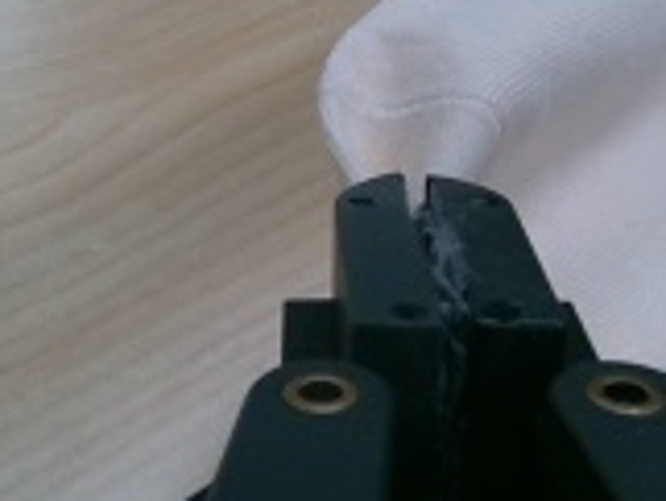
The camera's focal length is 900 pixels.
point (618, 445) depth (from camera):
6.8 centimeters
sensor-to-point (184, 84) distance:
21.9 centimeters
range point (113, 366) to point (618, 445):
12.0 centimeters
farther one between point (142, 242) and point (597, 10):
Point (142, 242)
